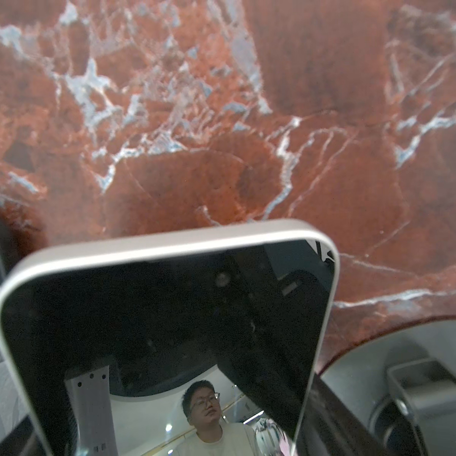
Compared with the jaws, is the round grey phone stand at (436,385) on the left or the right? right
